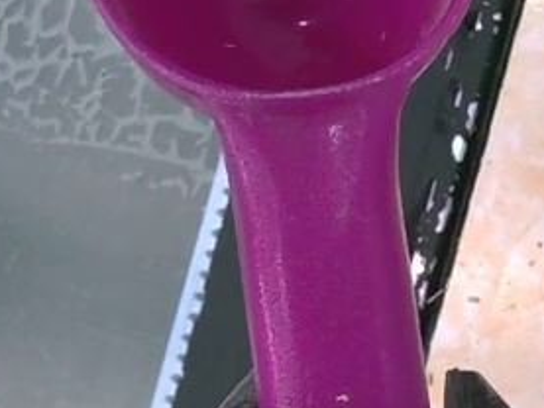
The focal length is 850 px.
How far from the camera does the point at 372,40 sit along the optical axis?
0.435 ft

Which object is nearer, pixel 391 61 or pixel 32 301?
pixel 391 61

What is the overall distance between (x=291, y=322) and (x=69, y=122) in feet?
1.358

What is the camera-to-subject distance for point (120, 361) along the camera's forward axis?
456 mm

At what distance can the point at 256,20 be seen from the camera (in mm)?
142

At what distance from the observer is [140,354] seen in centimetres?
45.0

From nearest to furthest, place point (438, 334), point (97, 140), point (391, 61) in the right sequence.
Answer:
point (391, 61)
point (438, 334)
point (97, 140)

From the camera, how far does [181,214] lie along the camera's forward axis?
45.4cm

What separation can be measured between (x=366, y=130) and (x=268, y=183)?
0.049ft

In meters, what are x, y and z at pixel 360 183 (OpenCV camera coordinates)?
(0.012, -0.003, 0.114)

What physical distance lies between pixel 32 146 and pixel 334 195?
0.430 m

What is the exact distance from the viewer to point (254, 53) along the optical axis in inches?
5.46

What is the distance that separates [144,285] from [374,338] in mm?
356

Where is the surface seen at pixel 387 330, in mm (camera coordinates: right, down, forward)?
(16, 17, 112)

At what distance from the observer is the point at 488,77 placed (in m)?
0.390

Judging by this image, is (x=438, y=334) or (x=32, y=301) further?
(x=32, y=301)

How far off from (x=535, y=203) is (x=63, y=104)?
0.916 feet

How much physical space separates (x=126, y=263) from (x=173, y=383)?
0.071 m

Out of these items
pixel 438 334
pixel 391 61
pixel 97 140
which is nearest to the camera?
pixel 391 61

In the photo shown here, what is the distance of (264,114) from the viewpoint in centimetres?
11.5

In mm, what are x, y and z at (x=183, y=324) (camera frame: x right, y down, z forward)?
(-43, 62, 440)

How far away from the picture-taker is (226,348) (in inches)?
16.65
